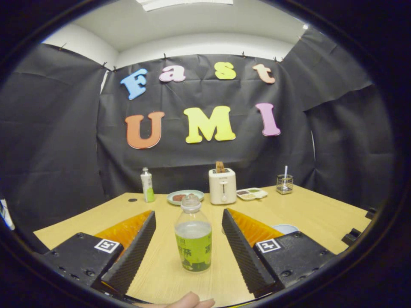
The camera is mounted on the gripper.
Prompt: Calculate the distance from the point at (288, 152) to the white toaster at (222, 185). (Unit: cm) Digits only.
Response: 69.4

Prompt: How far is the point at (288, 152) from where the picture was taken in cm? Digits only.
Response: 92.8

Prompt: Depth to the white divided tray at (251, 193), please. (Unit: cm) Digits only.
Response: 66.3

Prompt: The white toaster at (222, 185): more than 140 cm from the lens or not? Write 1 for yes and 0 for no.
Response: 0

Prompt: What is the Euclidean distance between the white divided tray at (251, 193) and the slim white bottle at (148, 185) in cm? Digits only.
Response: 53.7

